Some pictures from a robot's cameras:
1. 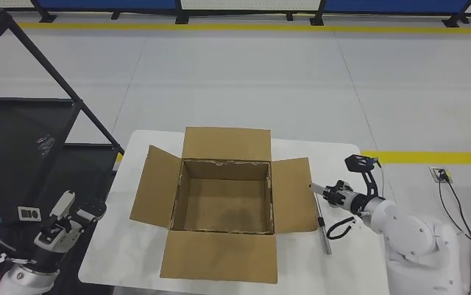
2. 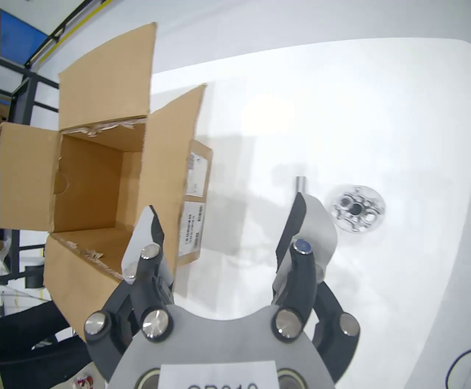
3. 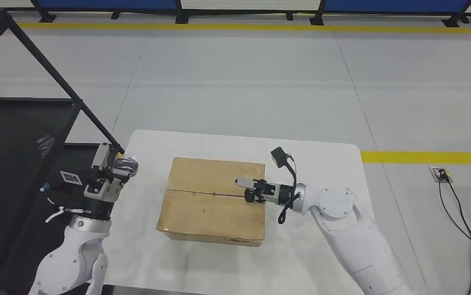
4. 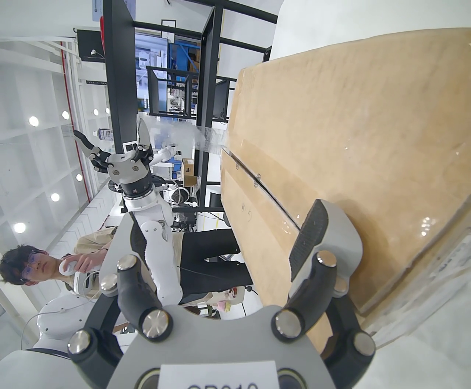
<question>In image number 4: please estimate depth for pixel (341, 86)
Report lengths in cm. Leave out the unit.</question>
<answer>10</answer>
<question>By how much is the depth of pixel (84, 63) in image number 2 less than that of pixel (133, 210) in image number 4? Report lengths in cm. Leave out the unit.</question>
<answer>13</answer>
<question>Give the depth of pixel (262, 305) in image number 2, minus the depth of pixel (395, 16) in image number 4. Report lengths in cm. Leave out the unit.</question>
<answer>12</answer>
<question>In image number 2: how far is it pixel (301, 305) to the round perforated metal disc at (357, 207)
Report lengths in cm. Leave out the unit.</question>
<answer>19</answer>
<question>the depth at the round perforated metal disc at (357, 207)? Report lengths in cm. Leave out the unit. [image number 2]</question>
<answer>20</answer>
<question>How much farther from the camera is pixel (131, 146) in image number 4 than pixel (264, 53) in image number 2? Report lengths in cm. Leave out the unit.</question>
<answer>11</answer>
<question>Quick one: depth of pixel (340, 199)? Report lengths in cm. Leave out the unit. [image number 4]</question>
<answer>10</answer>
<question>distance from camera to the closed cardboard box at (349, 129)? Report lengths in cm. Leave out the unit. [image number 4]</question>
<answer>9</answer>
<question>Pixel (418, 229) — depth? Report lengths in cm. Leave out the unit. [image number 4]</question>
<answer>7</answer>
